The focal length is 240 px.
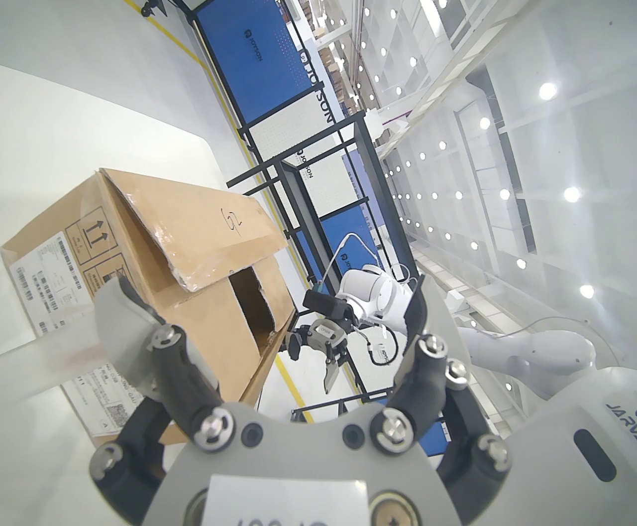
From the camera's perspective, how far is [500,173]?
164.55 inches

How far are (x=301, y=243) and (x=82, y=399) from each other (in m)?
3.124

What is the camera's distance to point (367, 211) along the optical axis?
10.077ft

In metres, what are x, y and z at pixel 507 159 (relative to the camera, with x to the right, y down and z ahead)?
(3.654, -1.937, 4.066)

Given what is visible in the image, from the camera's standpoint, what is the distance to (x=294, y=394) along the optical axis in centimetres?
202.5

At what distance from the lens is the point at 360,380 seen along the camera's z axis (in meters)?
3.369

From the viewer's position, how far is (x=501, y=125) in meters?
3.924

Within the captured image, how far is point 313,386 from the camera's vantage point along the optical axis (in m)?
2.370

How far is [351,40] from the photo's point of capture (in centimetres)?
447.5

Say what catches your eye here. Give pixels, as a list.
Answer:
- box [200, 223]

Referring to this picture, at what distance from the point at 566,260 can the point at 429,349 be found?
18.919ft

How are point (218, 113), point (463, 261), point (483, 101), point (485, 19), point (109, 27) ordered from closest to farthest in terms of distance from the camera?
point (109, 27)
point (218, 113)
point (485, 19)
point (483, 101)
point (463, 261)

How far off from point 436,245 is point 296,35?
5408 millimetres

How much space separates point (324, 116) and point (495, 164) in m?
3.590

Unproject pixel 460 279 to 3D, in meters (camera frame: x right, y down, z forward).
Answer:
(3.767, 0.297, 5.656)

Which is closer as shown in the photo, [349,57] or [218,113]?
[218,113]

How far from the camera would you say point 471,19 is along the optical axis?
3372 mm
